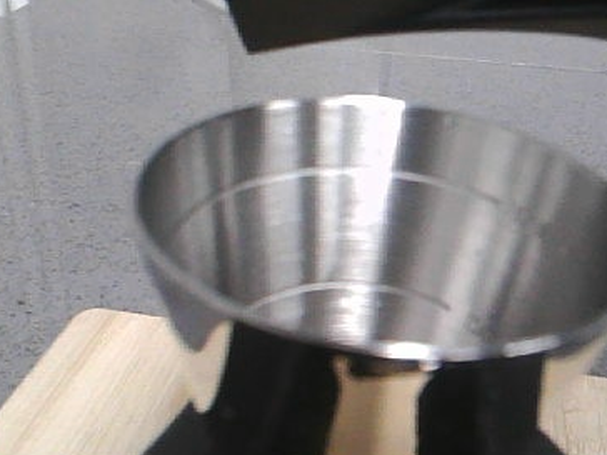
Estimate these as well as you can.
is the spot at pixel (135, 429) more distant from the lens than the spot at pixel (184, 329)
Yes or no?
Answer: Yes.
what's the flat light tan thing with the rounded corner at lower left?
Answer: It's a wooden board.
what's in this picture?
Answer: A close-up of a shiny steel cup with lines marked inside it, over a light wooden board on a grey speckled surface, with black gripper parts in view.
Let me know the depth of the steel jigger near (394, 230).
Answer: 5.2 inches.
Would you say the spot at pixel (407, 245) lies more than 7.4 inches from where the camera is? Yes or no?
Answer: No.
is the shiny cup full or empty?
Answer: It looks empty.
